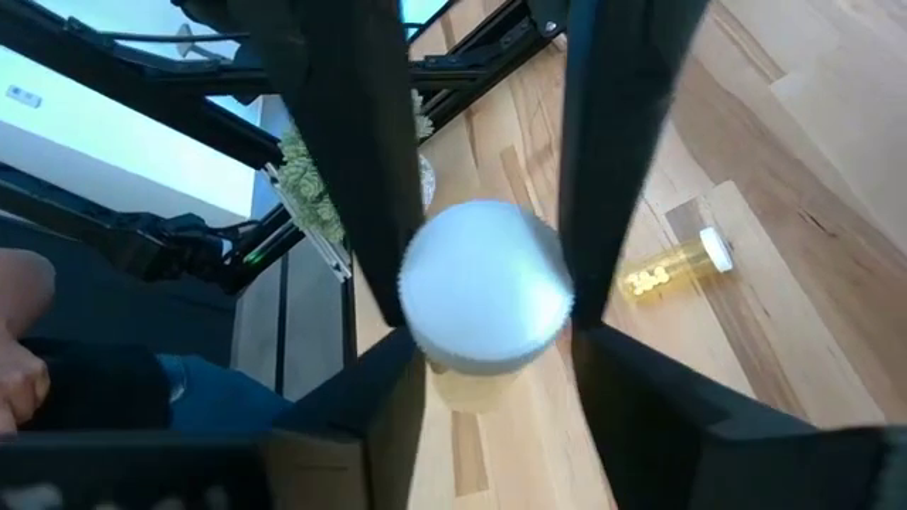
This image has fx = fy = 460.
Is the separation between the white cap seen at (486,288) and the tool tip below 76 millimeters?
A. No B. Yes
B.
